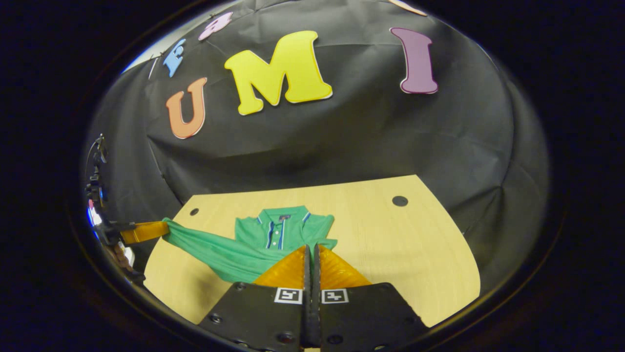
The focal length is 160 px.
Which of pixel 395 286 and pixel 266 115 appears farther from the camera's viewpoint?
pixel 266 115

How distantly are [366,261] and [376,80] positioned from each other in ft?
1.771

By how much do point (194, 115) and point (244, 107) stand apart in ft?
0.888

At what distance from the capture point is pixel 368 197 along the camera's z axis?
1.535 feet

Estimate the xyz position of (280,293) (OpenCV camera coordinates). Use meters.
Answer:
(-0.015, 0.058, 0.065)

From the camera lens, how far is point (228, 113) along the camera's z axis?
18.69 inches

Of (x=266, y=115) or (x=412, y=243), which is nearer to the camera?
(x=412, y=243)

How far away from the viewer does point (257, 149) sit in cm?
56.5

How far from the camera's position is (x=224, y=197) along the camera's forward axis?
647 mm

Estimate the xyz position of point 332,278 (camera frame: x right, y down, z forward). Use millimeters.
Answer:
(14, 63, 86)

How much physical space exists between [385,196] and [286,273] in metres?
0.443

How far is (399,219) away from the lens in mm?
362

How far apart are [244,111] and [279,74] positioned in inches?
7.56

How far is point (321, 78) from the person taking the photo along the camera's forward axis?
0.366m

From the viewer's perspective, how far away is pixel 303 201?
1.706ft

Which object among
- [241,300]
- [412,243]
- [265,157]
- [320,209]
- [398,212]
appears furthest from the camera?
[265,157]

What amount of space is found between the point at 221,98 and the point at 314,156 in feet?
1.462

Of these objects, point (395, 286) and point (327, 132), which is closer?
point (395, 286)

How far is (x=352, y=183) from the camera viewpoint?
22.00 inches

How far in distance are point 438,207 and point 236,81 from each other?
2.600ft

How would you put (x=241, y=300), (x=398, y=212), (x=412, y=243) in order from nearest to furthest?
(x=241, y=300) → (x=412, y=243) → (x=398, y=212)

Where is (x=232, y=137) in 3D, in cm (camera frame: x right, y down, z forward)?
(-30.1, -23.6, 54.0)

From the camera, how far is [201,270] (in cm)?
31.0
